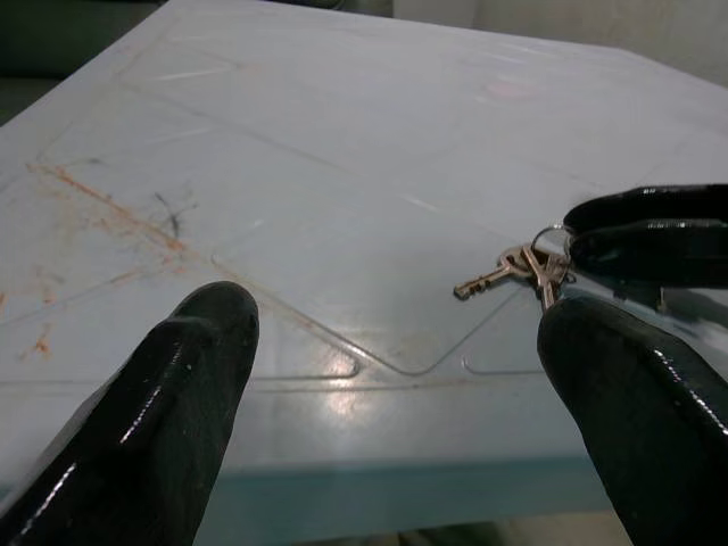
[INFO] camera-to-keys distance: 21.6 centimeters.
